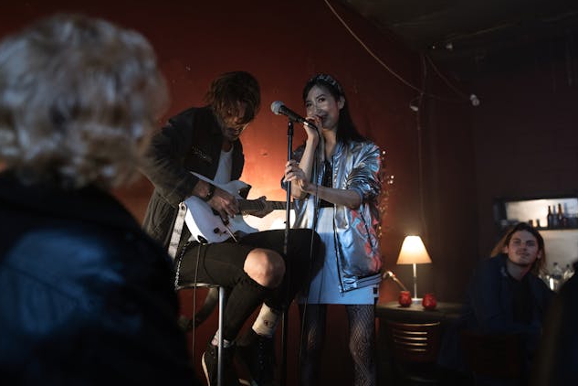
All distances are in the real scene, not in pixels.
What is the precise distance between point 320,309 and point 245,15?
1.99m

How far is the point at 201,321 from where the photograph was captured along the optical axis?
2.49m

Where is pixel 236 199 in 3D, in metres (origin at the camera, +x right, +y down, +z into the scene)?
(-0.22, 0.03, 2.18)

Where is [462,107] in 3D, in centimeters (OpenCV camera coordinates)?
(230, -113, 688)

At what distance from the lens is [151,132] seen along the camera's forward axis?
95cm

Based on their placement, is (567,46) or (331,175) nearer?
(331,175)

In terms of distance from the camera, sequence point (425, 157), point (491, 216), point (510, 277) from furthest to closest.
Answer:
point (491, 216), point (425, 157), point (510, 277)

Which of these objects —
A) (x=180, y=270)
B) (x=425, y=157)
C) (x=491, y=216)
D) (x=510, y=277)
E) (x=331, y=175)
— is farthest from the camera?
(x=491, y=216)

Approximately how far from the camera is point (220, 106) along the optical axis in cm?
232

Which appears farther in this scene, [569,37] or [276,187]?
[569,37]

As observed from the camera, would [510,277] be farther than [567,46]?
No

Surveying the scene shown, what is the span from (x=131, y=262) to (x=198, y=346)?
2137 millimetres

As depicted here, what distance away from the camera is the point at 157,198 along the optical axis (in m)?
2.10

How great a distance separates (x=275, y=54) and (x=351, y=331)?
6.71 ft

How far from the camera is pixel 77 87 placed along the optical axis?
2.63 feet

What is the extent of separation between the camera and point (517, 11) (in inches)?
200

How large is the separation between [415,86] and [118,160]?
17.2 ft

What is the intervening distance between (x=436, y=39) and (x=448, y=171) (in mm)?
1523

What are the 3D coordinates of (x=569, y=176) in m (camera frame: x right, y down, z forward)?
(3.45, -0.20, 6.44)

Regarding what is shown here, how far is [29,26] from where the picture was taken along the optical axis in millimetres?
869

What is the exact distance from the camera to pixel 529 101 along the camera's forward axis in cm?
677

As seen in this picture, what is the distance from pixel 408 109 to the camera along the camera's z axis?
17.9ft

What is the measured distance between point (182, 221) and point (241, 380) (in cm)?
71
